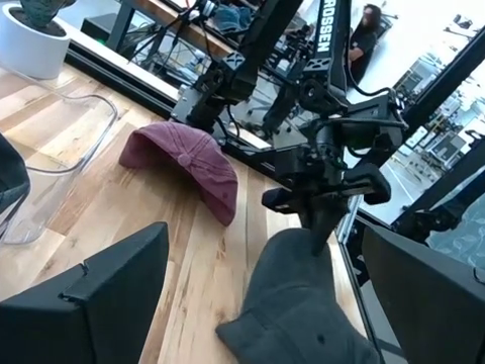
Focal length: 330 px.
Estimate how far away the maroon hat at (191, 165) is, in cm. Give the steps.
Actual size ~ 16.7 cm
Edges: (133, 131), (236, 191)
Size in pixels = sqrt((236 - 133)**2 + (191 - 131)**2) = 119 px
Depth = focal length * actual size / size in pixels = 330 * 16.7 / 119 = 46.3 cm
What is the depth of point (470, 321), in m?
0.064
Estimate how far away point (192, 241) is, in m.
0.453
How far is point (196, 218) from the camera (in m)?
0.494
